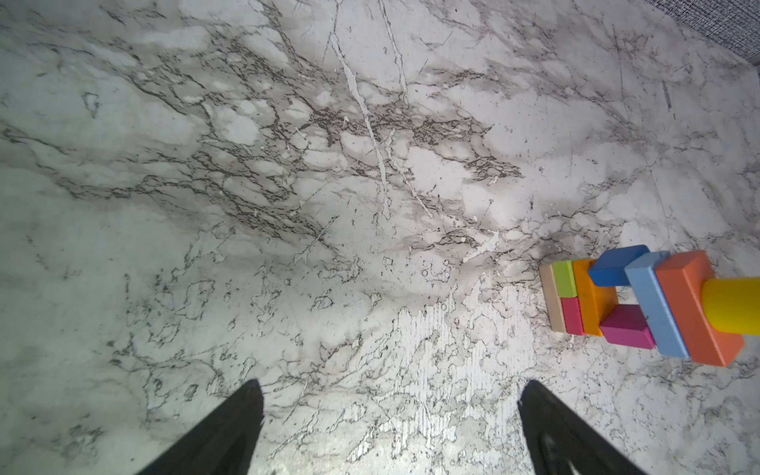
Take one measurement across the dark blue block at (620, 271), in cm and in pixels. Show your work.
Physical size ≈ 3.1 cm
Opposite edges: (616, 248), (623, 286)
Size in pixels = √((623 - 616)² + (286 - 248)²) = 39 px
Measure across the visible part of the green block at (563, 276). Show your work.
Physical size ≈ 3.0 cm
Opposite edges: (561, 261), (567, 297)
Size in pixels = √((567 - 561)² + (297 - 261)²) = 36 px
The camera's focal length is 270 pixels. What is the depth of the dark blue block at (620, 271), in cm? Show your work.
Distance = focal length · physical size / size in pixels = 270 · 3.1 / 39 = 21.5 cm
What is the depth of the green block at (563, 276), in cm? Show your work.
Distance = focal length · physical size / size in pixels = 270 · 3.0 / 36 = 22.5 cm
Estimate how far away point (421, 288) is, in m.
0.217
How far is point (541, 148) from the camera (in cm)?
28.5
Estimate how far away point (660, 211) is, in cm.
33.4
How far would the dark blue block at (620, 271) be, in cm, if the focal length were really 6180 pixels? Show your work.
Distance = focal length · physical size / size in pixels = 6180 · 3.1 / 39 = 491.2 cm
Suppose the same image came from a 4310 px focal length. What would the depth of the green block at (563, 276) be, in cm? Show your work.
Distance = focal length · physical size / size in pixels = 4310 · 3.0 / 36 = 359.2 cm
